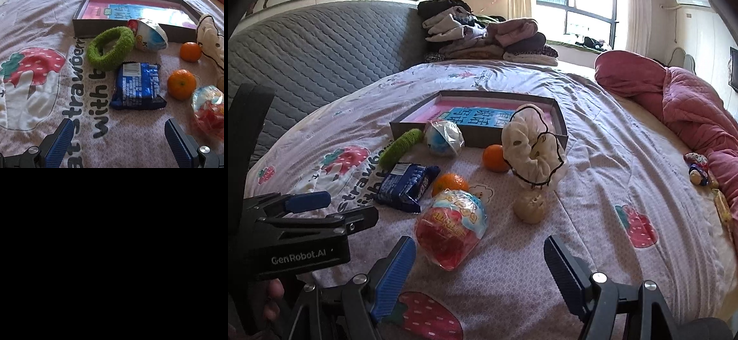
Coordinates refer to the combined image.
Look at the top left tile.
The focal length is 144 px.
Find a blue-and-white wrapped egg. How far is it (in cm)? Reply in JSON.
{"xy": [149, 36], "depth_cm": 18.9}
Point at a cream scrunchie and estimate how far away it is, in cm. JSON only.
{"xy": [213, 45], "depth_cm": 18.1}
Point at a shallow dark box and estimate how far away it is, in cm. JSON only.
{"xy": [95, 25], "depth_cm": 23.4}
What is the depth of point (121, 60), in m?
0.171
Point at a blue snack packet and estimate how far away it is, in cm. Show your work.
Location: (138, 86)
Edges: (138, 62), (138, 110)
Size in the image = 110 - 62 = 48 px
True size ~ 5.9 cm
Depth = focal length * true size / size in the image = 144 * 5.9 / 48 = 17.7 cm
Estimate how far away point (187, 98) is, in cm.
17.2
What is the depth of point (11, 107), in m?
0.146
